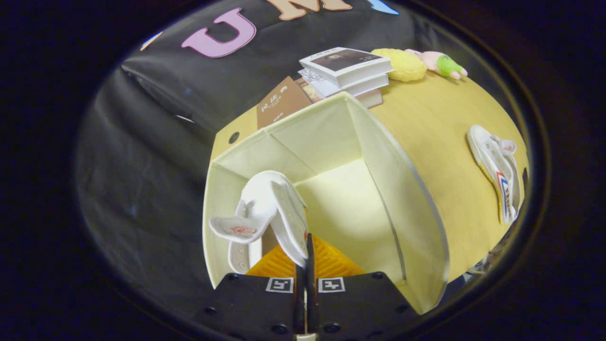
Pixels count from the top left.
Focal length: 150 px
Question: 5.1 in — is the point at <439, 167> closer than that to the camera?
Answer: No.

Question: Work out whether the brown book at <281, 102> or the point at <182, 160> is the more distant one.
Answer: The point at <182, 160>.

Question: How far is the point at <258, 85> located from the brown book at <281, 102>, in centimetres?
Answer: 41.3 cm.

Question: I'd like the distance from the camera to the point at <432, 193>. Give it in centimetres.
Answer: 19.2 cm.

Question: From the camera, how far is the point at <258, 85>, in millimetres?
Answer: 619 mm.

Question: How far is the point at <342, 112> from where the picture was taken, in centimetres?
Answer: 15.0 cm.

